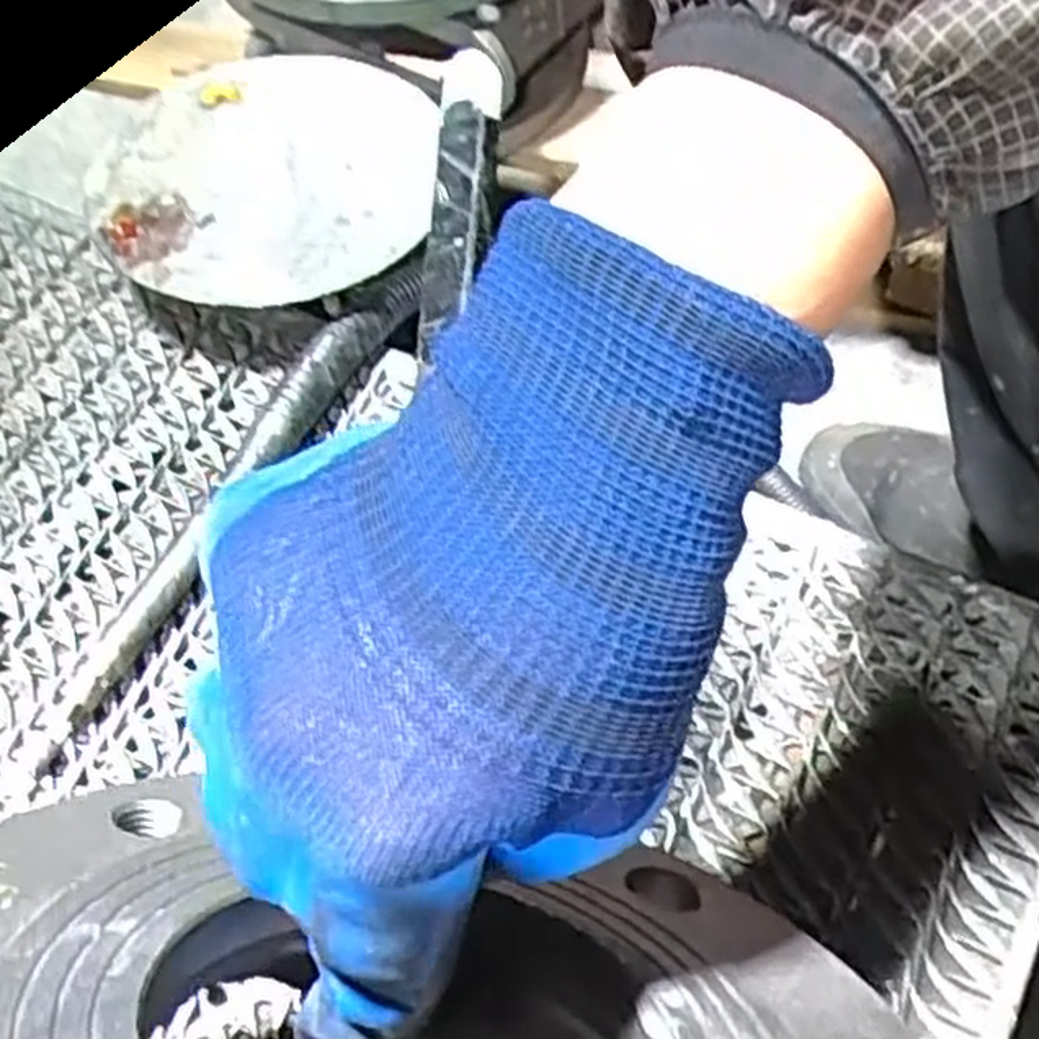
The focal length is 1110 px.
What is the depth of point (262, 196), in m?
0.481
